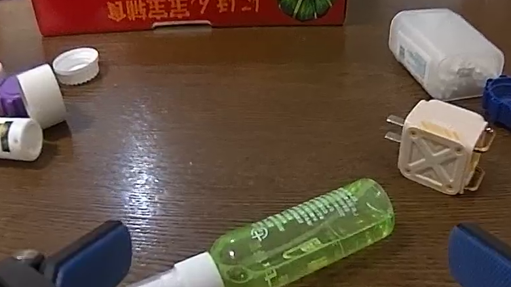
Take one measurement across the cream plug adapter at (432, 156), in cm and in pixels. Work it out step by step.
Actual span ≈ 5.0 cm
Edges: (423, 185), (449, 103)
Span in pixels = √((449 - 423)² + (185 - 103)²) = 86 px
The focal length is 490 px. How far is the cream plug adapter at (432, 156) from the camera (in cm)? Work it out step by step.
Distance = focal length · actual span / span in pixels = 490 · 5.0 / 86 = 28.5 cm
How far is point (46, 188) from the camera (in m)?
0.277
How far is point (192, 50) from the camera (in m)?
0.435
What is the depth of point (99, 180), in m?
0.286
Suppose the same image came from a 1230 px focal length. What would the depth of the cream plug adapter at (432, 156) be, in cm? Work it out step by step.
Distance = focal length · actual span / span in pixels = 1230 · 5.0 / 86 = 71.5 cm
